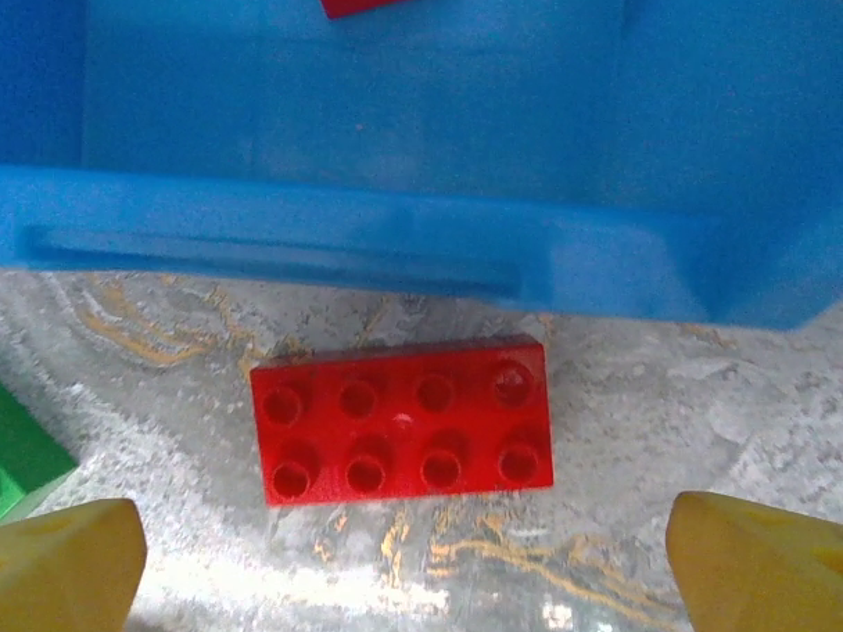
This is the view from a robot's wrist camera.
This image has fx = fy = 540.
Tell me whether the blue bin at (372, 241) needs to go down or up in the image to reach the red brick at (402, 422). down
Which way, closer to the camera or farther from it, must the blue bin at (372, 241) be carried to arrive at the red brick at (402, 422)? farther
